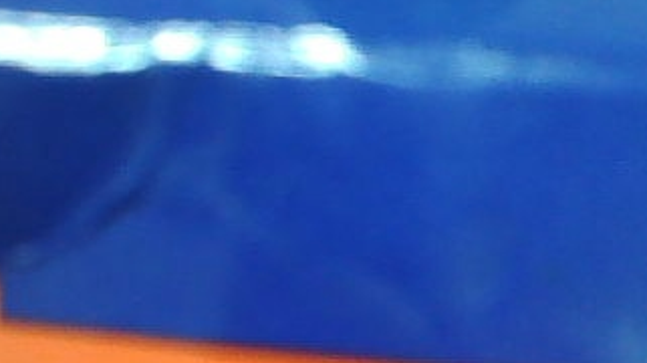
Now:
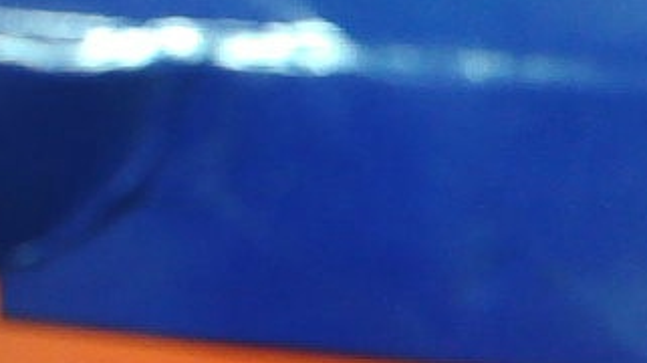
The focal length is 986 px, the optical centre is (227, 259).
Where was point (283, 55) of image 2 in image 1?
moved
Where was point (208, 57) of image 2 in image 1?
moved
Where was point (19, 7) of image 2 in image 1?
moved
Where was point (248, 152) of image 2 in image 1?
moved
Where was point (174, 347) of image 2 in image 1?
moved
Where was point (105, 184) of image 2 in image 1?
moved
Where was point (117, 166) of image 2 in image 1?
moved
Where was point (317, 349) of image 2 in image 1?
moved
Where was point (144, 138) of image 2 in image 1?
moved
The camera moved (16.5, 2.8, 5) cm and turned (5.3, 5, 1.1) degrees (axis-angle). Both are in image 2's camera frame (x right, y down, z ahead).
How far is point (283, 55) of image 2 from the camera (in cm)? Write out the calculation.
In image 1: it moved, so can't triangulate
Depth: about 4.8 cm
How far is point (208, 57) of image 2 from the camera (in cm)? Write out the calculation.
In image 1: it moved, so can't triangulate
Depth: about 4.7 cm
